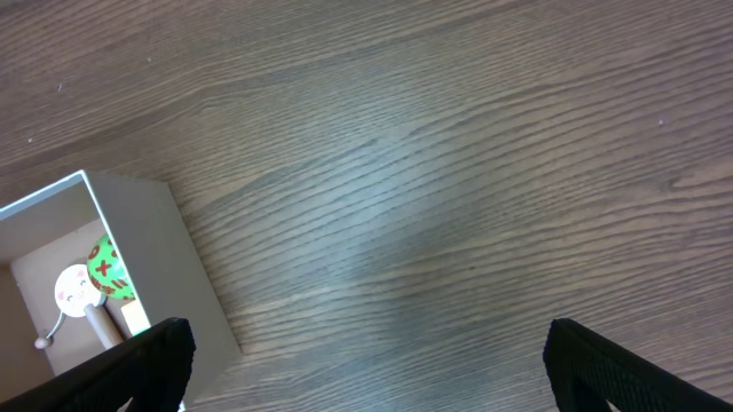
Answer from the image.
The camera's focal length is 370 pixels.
1. What forward advance puts the fingertips level with the green ball?
A. 11.8 inches B. 6.9 inches
B
2. Am I to the right of the green ball, meaning I should slide left?
A. Yes B. No
A
